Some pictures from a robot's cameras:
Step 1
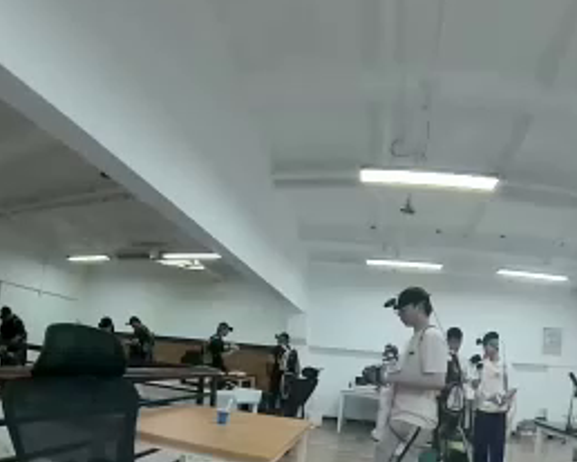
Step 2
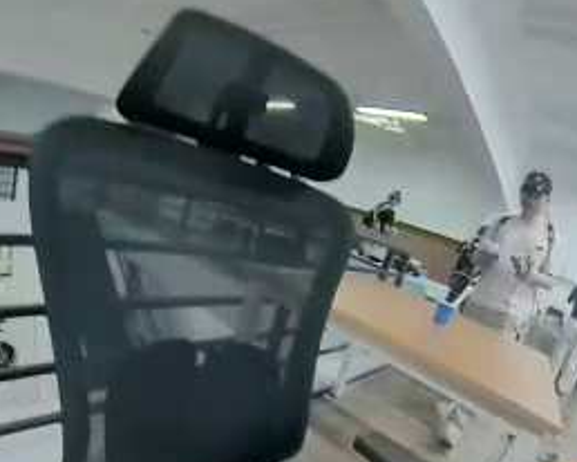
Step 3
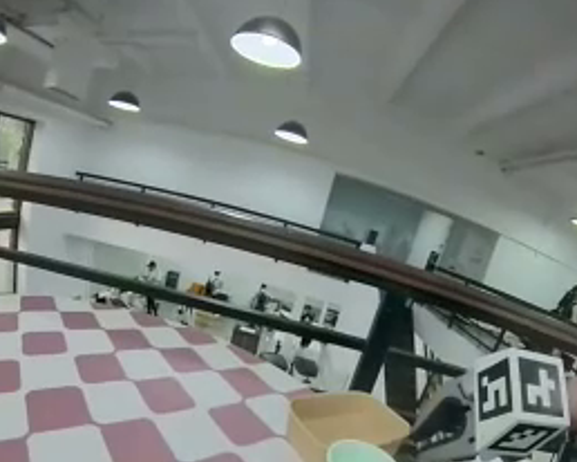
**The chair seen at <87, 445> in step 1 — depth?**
0.73 meters

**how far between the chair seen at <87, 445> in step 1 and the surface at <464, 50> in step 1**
2.52 meters

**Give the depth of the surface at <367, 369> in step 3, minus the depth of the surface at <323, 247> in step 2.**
0.20 meters

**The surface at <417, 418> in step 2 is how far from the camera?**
1.77 meters

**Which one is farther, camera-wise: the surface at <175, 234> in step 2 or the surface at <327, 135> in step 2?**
The surface at <327, 135> in step 2

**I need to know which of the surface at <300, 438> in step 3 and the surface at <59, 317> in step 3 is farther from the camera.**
The surface at <59, 317> in step 3

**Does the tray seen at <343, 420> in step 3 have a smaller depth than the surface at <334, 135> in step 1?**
Yes

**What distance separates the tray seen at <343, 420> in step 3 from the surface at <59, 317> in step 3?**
0.53 meters

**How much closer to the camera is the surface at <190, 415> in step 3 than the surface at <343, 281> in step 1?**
4.57 meters

